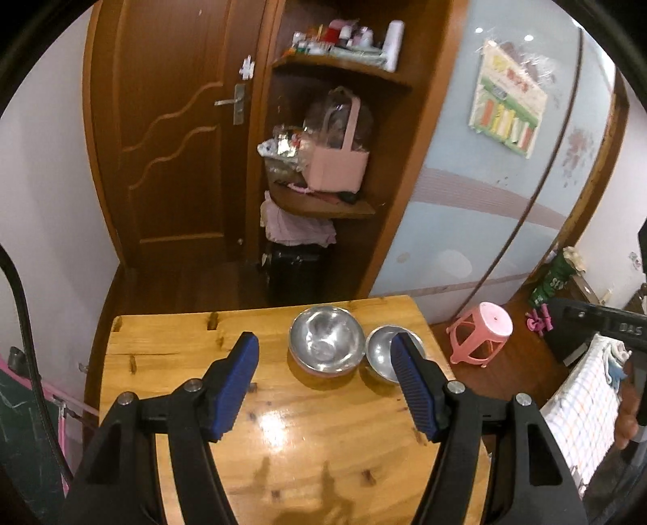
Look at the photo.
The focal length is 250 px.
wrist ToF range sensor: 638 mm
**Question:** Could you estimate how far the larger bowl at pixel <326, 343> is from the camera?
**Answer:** 15.9 inches

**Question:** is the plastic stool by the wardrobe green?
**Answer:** no, it's pink

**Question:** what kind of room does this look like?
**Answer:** a home bedroom

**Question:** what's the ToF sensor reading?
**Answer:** 638 mm

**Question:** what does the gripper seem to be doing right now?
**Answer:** handling metal bowls

